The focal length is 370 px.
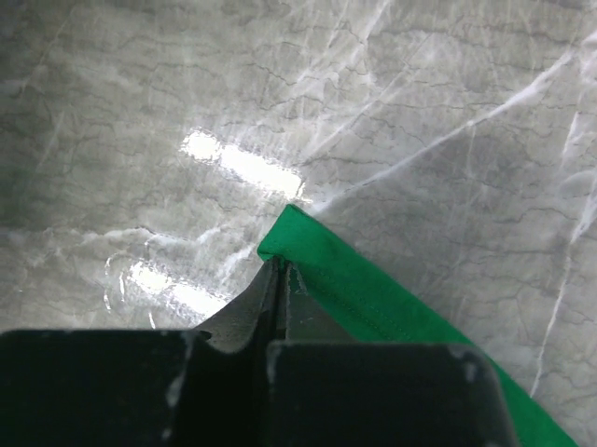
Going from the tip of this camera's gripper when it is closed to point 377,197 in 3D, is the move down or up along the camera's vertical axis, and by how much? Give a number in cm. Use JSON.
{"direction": "up", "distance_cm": 2.9}

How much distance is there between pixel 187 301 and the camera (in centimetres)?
16.0

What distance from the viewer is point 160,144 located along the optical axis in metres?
0.153

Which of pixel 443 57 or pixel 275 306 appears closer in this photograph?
pixel 275 306

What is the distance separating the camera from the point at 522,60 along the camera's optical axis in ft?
0.447

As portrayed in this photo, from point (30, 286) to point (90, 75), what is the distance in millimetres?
99

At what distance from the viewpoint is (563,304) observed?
14.5 cm

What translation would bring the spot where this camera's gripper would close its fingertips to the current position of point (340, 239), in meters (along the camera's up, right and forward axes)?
(0.012, 0.024, 0.001)

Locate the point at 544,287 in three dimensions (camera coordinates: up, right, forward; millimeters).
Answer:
(-25, 99, 145)

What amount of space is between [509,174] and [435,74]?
0.049m

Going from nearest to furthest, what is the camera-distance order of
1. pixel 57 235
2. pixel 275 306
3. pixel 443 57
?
pixel 275 306 < pixel 443 57 < pixel 57 235

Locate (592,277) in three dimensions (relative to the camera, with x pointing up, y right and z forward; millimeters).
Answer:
(-21, 117, 142)

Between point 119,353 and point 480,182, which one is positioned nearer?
point 119,353

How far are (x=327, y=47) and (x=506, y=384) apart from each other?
0.156 metres

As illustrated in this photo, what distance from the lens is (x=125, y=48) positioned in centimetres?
15.0

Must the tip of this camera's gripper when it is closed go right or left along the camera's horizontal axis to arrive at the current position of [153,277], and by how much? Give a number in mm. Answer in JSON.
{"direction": "left", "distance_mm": 57}

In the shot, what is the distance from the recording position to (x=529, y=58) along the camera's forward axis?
0.136 metres

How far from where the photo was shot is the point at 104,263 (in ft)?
0.529

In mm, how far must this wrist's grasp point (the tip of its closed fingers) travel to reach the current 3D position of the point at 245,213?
28

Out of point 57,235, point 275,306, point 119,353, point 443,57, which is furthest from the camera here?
point 57,235

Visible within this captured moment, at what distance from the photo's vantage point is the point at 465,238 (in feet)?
0.477

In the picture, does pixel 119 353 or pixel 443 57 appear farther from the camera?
pixel 443 57

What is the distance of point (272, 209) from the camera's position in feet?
0.497

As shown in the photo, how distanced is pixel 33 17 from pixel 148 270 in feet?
0.384

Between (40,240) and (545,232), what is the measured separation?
21.5 cm

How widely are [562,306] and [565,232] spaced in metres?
0.030

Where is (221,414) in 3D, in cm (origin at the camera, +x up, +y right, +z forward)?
(-2.7, -1.1, 5.2)
